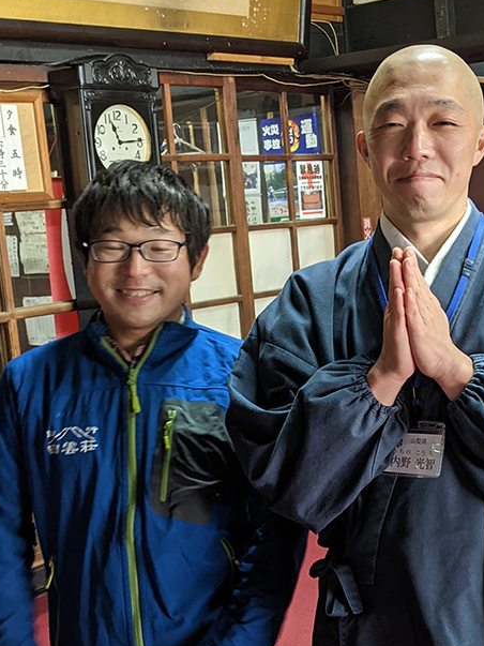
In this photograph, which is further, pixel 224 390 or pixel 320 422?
pixel 224 390

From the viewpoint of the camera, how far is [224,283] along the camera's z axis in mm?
5033

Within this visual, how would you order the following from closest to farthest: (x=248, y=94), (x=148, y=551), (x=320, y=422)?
1. (x=320, y=422)
2. (x=148, y=551)
3. (x=248, y=94)

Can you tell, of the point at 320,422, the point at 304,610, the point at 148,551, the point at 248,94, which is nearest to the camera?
the point at 320,422

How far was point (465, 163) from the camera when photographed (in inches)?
52.8

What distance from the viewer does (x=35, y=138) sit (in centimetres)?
426

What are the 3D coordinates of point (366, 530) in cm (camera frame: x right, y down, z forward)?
(16, 27, 131)

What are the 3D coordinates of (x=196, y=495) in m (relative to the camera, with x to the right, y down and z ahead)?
(-0.06, 0.25, 1.48)

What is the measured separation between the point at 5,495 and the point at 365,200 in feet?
13.4

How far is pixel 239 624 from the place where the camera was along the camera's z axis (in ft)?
4.73

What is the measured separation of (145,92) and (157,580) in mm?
3240

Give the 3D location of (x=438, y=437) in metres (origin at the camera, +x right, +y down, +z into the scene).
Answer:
(0.24, 0.14, 1.26)

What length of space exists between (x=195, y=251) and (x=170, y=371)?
0.20 meters

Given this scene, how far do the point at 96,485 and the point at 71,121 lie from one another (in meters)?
2.99

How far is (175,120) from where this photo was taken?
4.83 metres

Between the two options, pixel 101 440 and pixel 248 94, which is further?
pixel 248 94

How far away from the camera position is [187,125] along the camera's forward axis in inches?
191

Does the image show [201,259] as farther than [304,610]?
No

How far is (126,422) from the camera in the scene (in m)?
1.52

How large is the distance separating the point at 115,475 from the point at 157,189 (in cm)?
42

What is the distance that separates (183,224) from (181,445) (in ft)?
1.09

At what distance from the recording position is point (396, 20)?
17.1ft

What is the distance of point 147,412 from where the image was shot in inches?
59.8
